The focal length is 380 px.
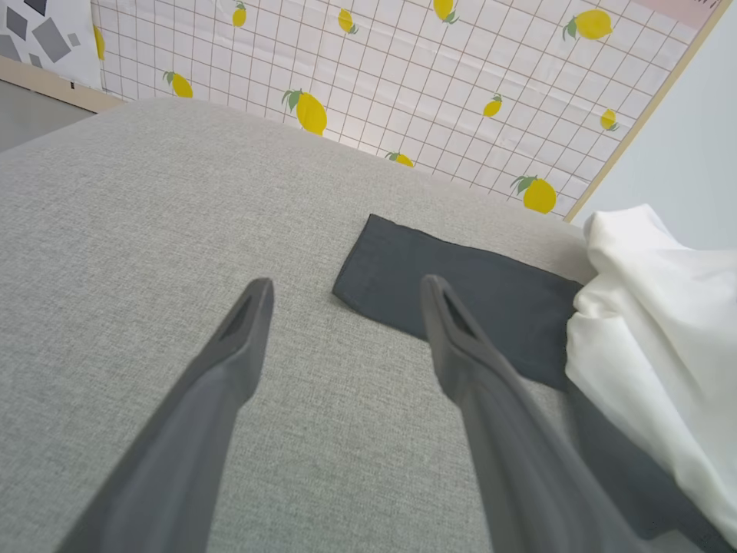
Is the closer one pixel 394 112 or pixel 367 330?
pixel 367 330

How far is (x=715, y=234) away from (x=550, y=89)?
23.86 inches

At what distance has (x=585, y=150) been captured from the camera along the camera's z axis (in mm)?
855

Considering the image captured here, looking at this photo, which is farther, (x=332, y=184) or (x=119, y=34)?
(x=119, y=34)

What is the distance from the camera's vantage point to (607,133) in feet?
2.716

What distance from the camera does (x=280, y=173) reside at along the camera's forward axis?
1.007 feet

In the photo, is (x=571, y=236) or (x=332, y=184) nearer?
(x=332, y=184)

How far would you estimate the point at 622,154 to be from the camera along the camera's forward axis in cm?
85.3

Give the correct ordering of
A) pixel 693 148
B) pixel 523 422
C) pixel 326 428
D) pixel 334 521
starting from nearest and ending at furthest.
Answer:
pixel 523 422 → pixel 334 521 → pixel 326 428 → pixel 693 148

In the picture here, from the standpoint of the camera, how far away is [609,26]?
2.334 ft

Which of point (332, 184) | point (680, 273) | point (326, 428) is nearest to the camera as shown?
point (326, 428)

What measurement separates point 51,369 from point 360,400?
137mm

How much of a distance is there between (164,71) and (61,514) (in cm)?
101.4

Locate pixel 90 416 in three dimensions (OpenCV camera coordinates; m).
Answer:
(-0.111, 0.057, 0.140)

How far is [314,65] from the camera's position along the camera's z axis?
809 millimetres

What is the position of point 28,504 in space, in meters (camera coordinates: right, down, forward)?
(-0.118, 0.080, 0.117)

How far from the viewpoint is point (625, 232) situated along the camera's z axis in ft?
0.881

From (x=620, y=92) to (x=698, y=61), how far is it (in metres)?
0.183

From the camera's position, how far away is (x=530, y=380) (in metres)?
0.221

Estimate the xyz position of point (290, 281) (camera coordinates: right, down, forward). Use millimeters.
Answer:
(-46, 2, 218)

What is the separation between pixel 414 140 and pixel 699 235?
0.758 m

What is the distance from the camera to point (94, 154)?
263mm

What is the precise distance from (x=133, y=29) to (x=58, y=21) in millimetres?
208
